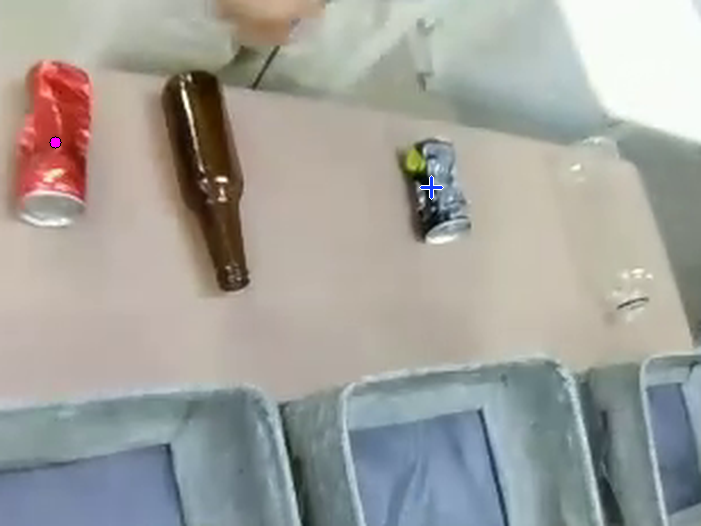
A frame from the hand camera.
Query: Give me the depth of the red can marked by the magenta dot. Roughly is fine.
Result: 60 centimeters
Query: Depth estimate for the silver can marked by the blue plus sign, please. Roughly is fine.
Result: 85 centimeters
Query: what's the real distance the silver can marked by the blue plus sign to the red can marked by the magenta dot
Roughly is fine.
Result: 40 centimeters
